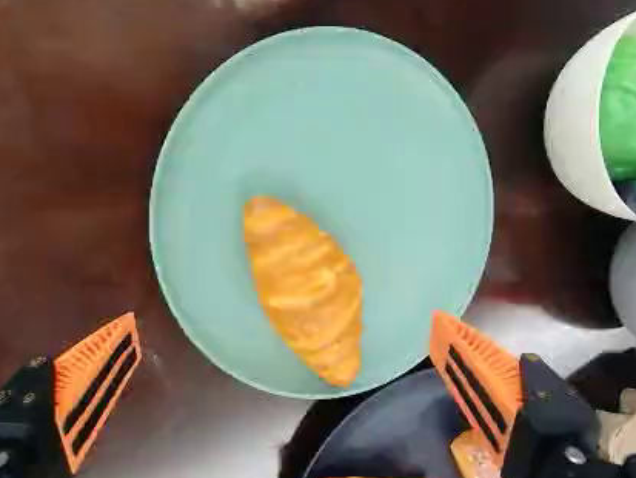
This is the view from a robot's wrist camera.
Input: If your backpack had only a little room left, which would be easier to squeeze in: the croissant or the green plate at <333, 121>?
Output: The croissant.
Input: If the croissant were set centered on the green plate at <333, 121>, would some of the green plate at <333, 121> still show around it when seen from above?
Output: Yes.
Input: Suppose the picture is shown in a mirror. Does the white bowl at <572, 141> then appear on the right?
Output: No.
